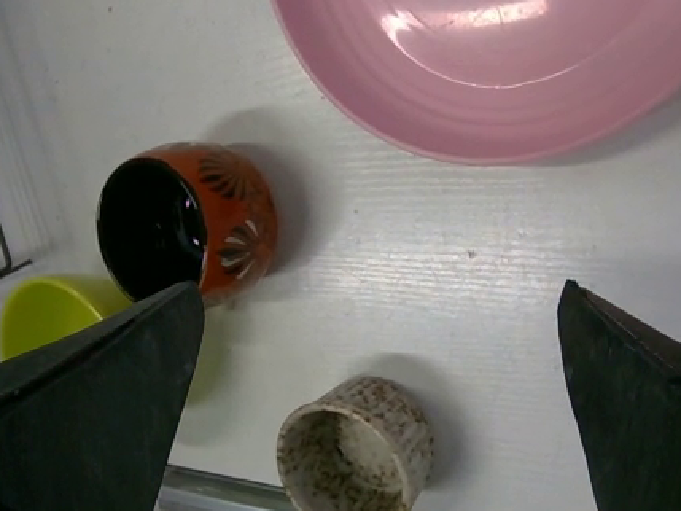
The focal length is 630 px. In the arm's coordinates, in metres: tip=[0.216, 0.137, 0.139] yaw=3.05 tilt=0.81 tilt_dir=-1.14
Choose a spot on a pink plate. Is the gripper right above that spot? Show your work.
Pink plate: at (494, 2)
Where the gripper would land: (534, 212)
Offset right in the image: about -0.019 m
Offset up in the image: about 0.085 m
Image right, in the arm's axes = (cos(yaw), sin(yaw)) = (cos(3.05), sin(3.05)) = (-0.996, 0.091)
Image up, in the arm's axes = (-sin(yaw), cos(yaw)) = (-0.091, -0.996)
Move = offset right * image right + offset up * image up = -0.019 * (-0.996, 0.091) + 0.085 * (-0.091, -0.996) = (0.011, -0.086) m
Goal = tip + move = (0.216, 0.137) + (0.011, -0.086) = (0.227, 0.051) m
Distance to move = sqrt(0.011^2 + (-0.086)^2) = 0.087 m
Lined up (within 0.02 m)? 0.087 >= 0.02, so no
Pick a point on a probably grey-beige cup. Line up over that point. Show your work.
Probably grey-beige cup: at (352, 448)
Where the gripper would land: (534, 212)
Offset right in the image: about -0.087 m
Offset up in the image: about -0.131 m
Image right, in the arm's axes = (cos(yaw), sin(yaw)) = (cos(3.05), sin(3.05)) = (-0.996, 0.091)
Image up, in the arm's axes = (-sin(yaw), cos(yaw)) = (-0.091, -0.996)
Move = offset right * image right + offset up * image up = -0.087 * (-0.996, 0.091) + (-0.131) * (-0.091, -0.996) = (0.099, 0.123) m
Goal = tip + move = (0.216, 0.137) + (0.099, 0.123) = (0.315, 0.260) m
Distance to move = sqrt(0.099^2 + 0.123^2) = 0.158 m
Lined up to begin with (within 0.02 m)? 0.158 >= 0.02, so no
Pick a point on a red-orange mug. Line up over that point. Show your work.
Red-orange mug: at (166, 241)
Where the gripper would land: (534, 212)
Offset right in the image: about -0.186 m
Offset up in the image: about -0.027 m
Image right, in the arm's axes = (cos(yaw), sin(yaw)) = (cos(3.05), sin(3.05)) = (-0.996, 0.091)
Image up, in the arm's axes = (-sin(yaw), cos(yaw)) = (-0.091, -0.996)
Move = offset right * image right + offset up * image up = -0.186 * (-0.996, 0.091) + (-0.027) * (-0.091, -0.996) = (0.188, 0.010) m
Goal = tip + move = (0.216, 0.137) + (0.188, 0.010) = (0.404, 0.147) m
Distance to move = sqrt(0.188^2 + 0.010^2) = 0.188 m
Lined up to begin with (within 0.02 m)? 0.188 >= 0.02, so no
